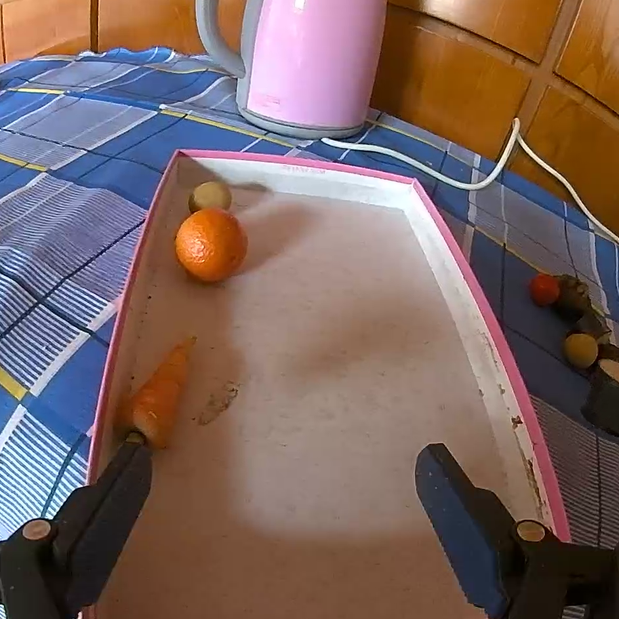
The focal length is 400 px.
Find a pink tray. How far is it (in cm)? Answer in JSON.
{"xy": [283, 552], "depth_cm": 13.8}
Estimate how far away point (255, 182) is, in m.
0.28
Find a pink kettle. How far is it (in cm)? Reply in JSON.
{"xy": [316, 8], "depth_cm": 27.1}
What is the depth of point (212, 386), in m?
0.18
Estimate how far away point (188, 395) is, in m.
0.17
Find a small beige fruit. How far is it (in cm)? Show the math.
Position in the image: (214, 194)
Edge pixels: (189, 197), (231, 194)
Apparent size = √((231 - 189)² + (197 - 194)²) = 42 px
Real size ≈ 2.6 cm
Distance from the camera = focal length · real size / apparent size = 400 · 2.6 / 42 = 24.8 cm
